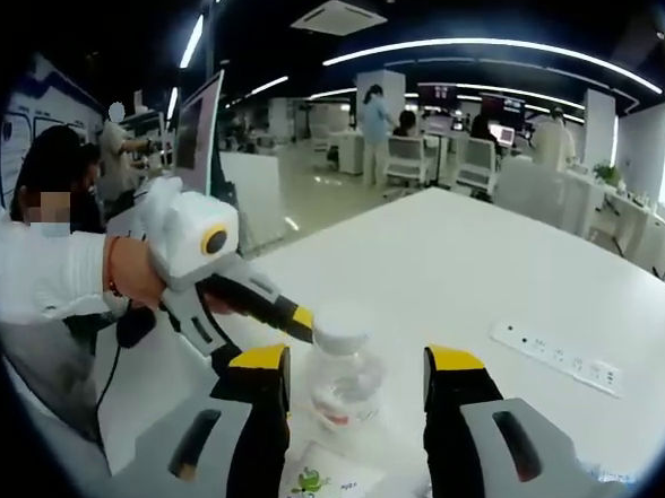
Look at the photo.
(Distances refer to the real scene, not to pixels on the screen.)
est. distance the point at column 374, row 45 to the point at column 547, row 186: 4.36 metres
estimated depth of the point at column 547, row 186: 0.66 metres
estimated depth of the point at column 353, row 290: 0.41 metres
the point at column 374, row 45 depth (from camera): 3.21 metres
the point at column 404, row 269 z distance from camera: 0.45 metres
